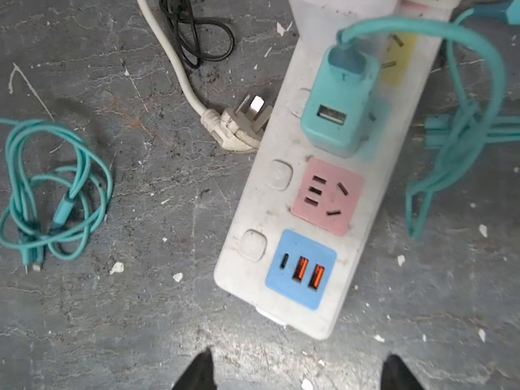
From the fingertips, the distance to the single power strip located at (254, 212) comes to 4 in.
